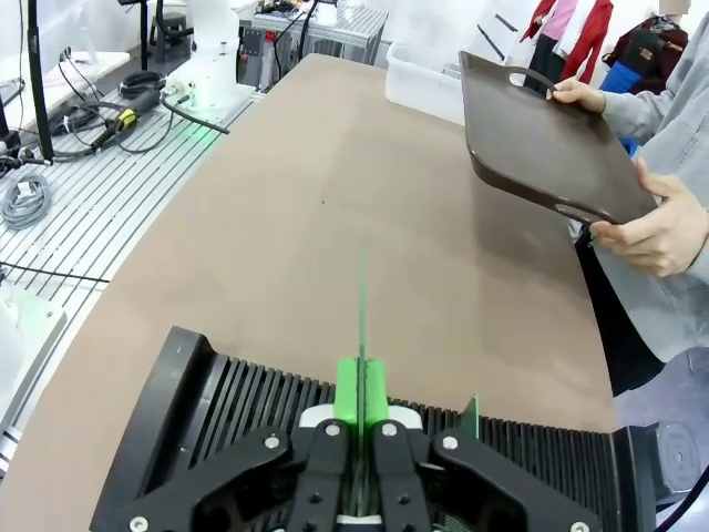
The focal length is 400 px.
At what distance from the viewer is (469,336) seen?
418 millimetres

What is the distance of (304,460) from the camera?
0.098 meters

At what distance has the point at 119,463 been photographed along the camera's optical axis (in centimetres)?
21.6

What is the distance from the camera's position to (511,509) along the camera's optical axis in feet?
0.252

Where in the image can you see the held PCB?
(362,321)

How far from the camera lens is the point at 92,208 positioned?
602 mm

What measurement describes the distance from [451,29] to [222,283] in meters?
3.320

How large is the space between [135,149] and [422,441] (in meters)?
0.867

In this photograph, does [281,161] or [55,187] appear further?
[55,187]

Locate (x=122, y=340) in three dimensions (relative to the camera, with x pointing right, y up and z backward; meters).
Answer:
(-0.218, -0.060, -0.326)

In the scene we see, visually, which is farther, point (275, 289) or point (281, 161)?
point (281, 161)

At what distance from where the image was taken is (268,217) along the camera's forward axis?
477 millimetres

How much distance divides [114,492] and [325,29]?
1.961m

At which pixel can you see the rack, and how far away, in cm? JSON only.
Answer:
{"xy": [223, 400], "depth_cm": 29.2}

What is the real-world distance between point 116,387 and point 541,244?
590 mm

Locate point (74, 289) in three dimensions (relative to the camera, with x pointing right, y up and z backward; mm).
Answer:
(-416, -19, -487)

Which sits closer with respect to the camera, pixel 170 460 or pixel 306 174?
pixel 170 460

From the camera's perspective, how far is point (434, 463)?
97 millimetres

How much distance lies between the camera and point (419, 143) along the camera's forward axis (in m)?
0.692
